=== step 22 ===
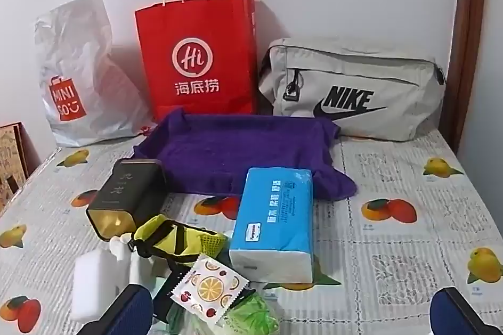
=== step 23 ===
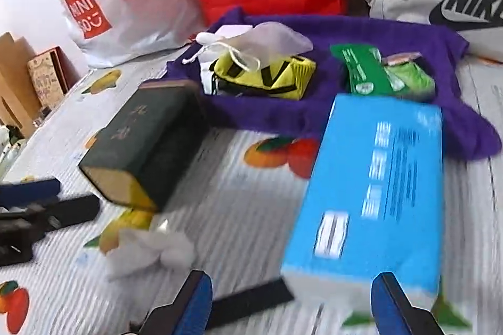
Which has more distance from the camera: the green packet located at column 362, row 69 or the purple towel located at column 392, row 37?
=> the purple towel
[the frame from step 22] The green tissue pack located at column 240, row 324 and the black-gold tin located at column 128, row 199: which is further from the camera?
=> the black-gold tin
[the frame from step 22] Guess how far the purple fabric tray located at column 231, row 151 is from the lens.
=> approx. 59.7 centimetres
